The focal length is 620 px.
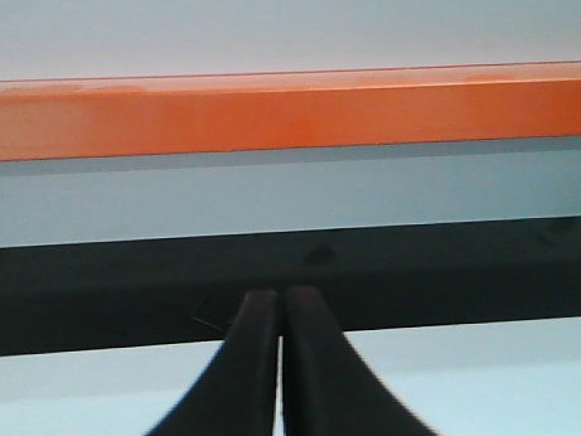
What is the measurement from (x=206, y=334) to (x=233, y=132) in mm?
132

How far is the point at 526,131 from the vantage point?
0.216m

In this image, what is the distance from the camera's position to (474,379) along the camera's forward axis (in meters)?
0.245

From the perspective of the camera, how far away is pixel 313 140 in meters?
0.210

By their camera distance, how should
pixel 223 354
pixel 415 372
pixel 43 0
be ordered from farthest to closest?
pixel 415 372
pixel 43 0
pixel 223 354

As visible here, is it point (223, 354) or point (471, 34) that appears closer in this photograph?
point (223, 354)

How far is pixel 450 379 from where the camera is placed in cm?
24.5

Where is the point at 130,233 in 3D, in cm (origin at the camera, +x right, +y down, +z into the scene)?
(-6.1, 0.6, 23.6)

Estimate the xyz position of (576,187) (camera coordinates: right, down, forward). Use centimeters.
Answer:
(11.1, -1.2, 24.5)

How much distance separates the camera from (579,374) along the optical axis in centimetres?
24.8

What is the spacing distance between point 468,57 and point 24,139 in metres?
0.157

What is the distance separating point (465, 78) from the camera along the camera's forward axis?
0.211 metres

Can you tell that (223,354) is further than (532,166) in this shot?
No

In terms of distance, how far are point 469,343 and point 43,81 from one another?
194mm

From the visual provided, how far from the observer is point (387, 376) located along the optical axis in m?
0.247

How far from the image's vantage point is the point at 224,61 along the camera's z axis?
0.217 m

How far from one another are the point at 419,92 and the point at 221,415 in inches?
6.04

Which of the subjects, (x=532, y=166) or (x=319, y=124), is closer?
(x=319, y=124)

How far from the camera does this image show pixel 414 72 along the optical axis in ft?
0.724

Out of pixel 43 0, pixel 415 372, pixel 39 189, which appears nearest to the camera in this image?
pixel 43 0

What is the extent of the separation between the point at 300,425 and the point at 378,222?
166 mm

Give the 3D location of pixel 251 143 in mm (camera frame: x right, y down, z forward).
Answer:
(-13, -25, 208)

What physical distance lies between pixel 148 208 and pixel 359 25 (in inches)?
4.01
